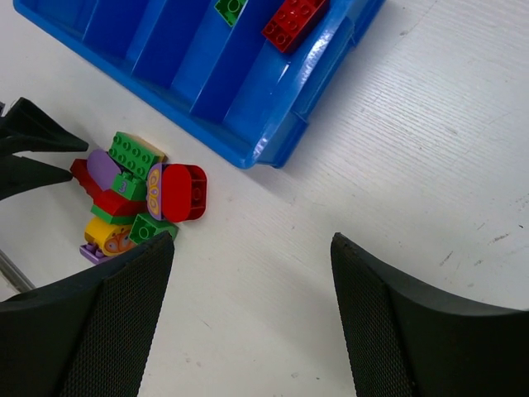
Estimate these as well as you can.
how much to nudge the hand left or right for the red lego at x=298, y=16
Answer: Right: 3.6 cm
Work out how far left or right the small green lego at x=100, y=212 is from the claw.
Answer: Left: 17.3 cm
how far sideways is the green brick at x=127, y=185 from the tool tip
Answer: Left: 14.7 cm
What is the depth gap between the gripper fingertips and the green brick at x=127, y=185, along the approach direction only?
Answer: 15.8 cm
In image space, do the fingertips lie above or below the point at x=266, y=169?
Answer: Below
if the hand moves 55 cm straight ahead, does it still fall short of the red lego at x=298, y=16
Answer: Nope
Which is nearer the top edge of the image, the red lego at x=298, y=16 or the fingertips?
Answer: The red lego at x=298, y=16
